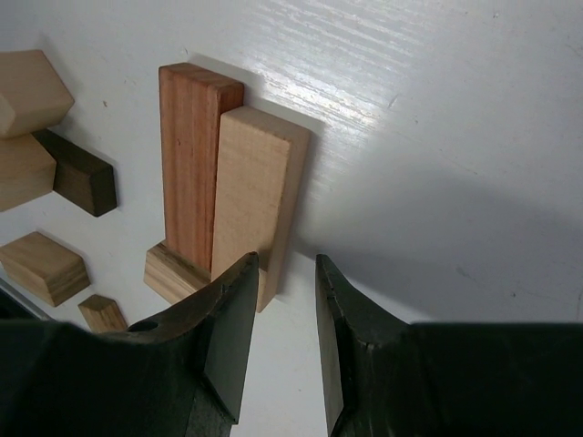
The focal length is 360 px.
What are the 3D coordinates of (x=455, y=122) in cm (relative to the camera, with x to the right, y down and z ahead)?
(4.6, -2.8, 10.4)

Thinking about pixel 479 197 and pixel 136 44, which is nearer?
pixel 479 197

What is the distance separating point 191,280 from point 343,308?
0.406 ft

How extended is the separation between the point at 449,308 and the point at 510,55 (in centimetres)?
8.8

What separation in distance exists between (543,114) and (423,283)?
6.9cm

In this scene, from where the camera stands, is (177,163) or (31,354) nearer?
(31,354)

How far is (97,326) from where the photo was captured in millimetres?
280

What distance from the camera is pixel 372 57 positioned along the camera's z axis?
107 millimetres

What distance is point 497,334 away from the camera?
0.033 metres

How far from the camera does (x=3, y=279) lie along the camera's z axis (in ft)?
1.303

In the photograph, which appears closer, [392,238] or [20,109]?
[392,238]

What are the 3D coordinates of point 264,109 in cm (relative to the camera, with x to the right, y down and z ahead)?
(-1.3, -4.0, 13.3)

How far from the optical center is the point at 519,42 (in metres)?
0.089

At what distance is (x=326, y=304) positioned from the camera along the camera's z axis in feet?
0.319

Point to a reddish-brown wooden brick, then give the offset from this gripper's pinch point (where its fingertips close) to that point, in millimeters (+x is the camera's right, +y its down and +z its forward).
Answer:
(189, 164), offset (-39, -40, -4)

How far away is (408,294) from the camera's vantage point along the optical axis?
0.141 m

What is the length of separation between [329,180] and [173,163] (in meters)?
0.066

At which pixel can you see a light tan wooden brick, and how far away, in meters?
(255,191), 0.134 meters

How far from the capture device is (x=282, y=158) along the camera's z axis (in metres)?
0.122
